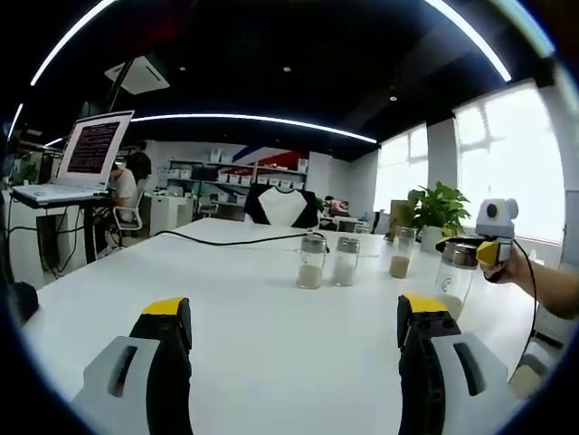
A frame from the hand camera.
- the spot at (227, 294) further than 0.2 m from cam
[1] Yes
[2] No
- [1] Yes
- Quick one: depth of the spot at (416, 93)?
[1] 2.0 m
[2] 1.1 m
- [1] 2.0 m
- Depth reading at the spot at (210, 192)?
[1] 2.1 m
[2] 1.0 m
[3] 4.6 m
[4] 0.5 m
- [3] 4.6 m
